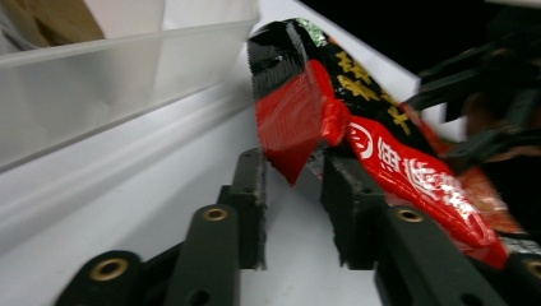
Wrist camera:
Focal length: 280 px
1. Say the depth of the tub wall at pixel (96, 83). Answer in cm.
10 centimetres
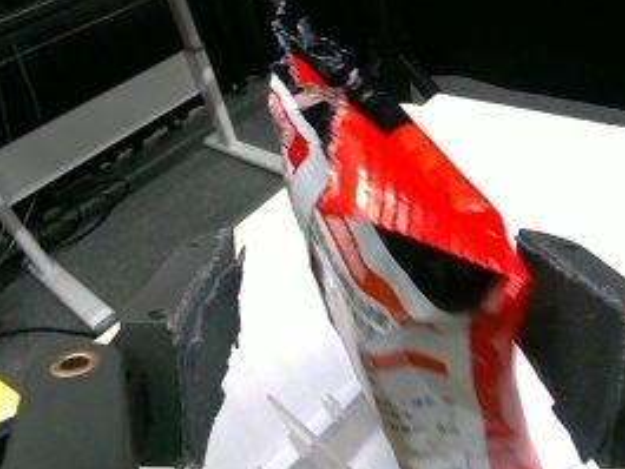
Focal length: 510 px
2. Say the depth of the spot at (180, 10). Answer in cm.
156 centimetres
